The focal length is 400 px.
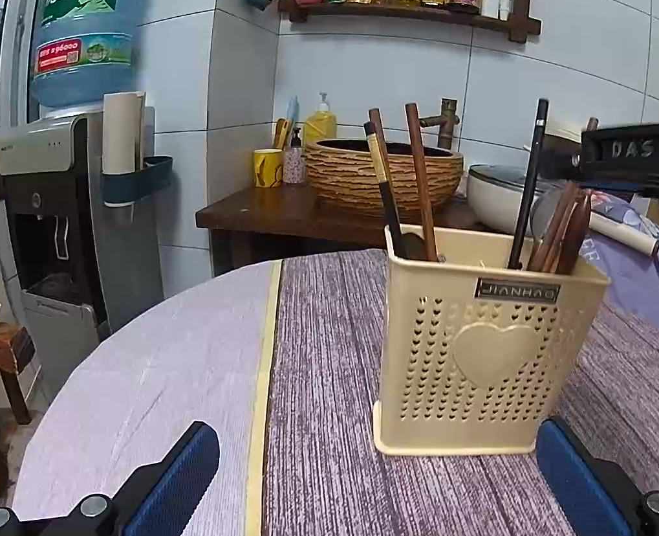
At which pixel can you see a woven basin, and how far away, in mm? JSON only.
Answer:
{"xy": [343, 178], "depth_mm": 819}

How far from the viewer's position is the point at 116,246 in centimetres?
82.4

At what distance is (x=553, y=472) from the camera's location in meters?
0.084

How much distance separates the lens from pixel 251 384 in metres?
0.339

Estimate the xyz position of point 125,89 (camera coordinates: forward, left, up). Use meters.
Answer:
(0.809, 0.506, 0.441)

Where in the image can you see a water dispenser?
(74, 184)

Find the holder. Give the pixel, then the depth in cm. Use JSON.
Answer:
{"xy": [482, 352], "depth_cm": 22.5}

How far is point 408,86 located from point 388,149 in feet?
0.722

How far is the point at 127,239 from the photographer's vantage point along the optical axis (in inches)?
33.91

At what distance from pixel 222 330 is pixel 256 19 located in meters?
0.938

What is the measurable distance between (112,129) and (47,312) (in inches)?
19.44

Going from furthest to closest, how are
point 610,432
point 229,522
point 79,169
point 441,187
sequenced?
1. point 441,187
2. point 79,169
3. point 610,432
4. point 229,522

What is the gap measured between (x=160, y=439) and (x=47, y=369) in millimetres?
954

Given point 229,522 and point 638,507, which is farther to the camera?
point 229,522

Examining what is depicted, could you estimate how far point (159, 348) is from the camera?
1.243 ft

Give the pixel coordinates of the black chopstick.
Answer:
(528, 184)

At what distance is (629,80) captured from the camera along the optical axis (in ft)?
2.896

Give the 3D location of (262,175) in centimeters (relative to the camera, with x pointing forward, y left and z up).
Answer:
(110.2, 19.4, 26.5)

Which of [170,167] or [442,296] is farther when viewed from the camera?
[170,167]

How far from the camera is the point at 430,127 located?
1.090 metres

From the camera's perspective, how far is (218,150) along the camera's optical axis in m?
0.940
